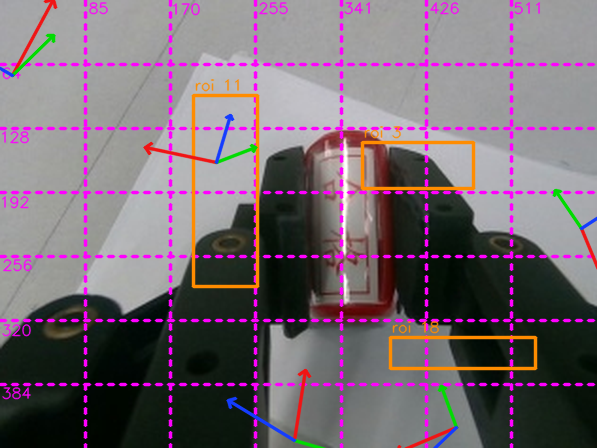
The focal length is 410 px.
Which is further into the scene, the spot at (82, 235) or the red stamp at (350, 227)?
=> The farther one is the spot at (82, 235).
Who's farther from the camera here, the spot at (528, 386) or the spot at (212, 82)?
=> My answer is the spot at (212, 82).
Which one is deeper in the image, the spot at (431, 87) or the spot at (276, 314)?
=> The spot at (431, 87) is deeper.
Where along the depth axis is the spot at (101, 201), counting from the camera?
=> The spot at (101, 201) sits about 14.5 centimetres away.
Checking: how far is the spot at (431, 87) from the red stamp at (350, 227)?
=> 7.6 centimetres or so.
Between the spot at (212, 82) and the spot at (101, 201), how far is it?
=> Around 5.8 centimetres, point to point.
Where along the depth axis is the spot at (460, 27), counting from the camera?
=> 15.1 centimetres from the camera.
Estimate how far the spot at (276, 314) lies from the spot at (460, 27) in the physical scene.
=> I'd say 13.0 centimetres.
